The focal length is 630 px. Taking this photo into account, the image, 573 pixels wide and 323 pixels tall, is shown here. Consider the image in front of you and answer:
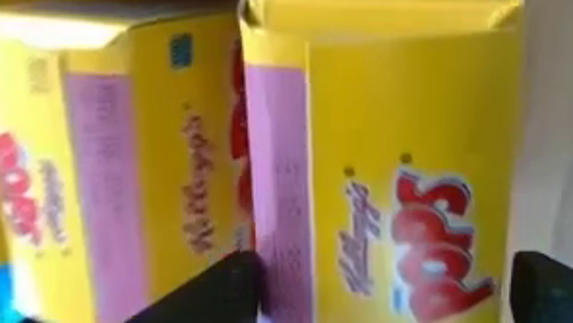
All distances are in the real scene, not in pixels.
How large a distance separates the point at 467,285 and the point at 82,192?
0.07 m

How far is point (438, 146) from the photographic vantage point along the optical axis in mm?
87

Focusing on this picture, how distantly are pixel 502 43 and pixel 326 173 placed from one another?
0.03m

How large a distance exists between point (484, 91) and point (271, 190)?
0.04 m

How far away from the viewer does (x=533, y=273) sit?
0.10m

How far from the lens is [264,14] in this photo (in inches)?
3.51

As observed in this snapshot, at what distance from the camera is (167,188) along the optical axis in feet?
0.42

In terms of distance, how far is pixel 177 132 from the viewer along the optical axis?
12.7 cm

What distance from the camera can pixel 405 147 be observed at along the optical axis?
0.09 metres

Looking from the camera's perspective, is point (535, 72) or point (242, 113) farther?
point (535, 72)

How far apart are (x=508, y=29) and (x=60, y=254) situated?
0.325ft

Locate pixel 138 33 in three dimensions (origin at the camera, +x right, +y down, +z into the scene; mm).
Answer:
(-26, -23, 115)

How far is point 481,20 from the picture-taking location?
81mm

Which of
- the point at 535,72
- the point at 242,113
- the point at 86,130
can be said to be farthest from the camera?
the point at 535,72

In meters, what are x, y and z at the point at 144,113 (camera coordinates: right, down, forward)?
(-0.026, -0.009, 0.119)

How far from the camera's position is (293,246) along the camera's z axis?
9.9 cm

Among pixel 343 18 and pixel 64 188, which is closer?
pixel 343 18

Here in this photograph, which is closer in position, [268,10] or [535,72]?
[268,10]

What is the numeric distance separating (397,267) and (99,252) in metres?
0.06

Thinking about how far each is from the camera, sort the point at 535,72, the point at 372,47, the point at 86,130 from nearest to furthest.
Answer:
the point at 372,47 < the point at 86,130 < the point at 535,72

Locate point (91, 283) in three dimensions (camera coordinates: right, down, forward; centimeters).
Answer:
(-4.0, 2.5, 13.2)

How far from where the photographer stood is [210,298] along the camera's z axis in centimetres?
8.4
